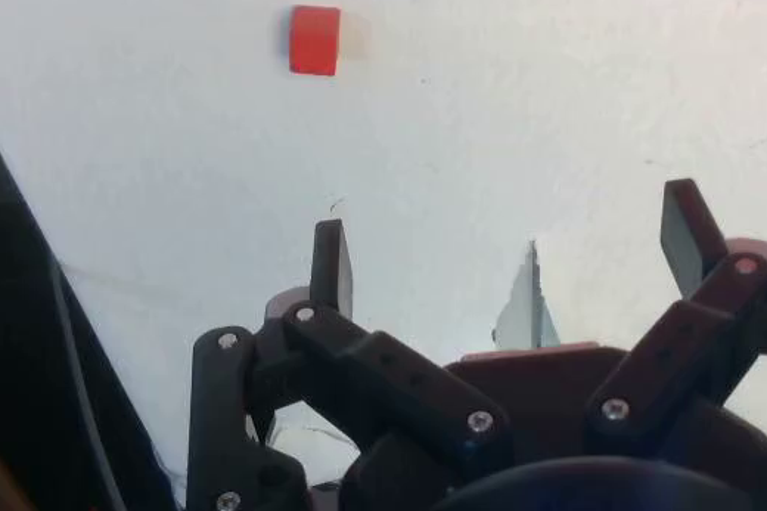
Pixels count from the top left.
Is the breadth of the small red cube smaller than 5 cm?
yes
